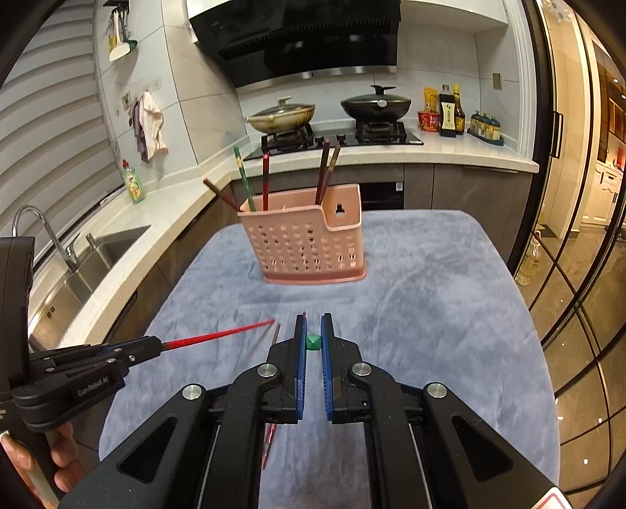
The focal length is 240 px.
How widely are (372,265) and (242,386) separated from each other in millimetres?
384

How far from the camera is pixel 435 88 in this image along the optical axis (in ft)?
3.216

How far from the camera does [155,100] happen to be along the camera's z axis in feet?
2.240

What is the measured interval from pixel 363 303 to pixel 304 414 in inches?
7.41

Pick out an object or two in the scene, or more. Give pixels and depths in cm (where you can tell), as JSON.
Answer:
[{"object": "sink", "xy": [90, 254]}, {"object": "pink perforated utensil holder", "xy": [309, 242], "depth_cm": 36.8}]

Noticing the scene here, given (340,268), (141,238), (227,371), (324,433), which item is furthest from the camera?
(141,238)

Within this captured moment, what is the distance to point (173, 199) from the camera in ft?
2.541

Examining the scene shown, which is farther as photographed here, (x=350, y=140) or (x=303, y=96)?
(x=303, y=96)

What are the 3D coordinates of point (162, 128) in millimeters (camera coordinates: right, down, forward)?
(-654, -580, 771)

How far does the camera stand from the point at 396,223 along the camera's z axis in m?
0.517

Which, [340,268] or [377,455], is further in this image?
[340,268]

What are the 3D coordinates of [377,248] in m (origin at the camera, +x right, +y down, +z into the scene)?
(0.124, -0.030, 0.464)

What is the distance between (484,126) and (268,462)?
1.453 m

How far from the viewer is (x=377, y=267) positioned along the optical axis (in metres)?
0.423

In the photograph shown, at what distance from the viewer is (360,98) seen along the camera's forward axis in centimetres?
85.7

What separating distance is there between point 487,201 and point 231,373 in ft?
3.540

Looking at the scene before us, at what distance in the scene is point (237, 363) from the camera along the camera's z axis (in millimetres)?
321

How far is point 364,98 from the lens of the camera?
32.75 inches
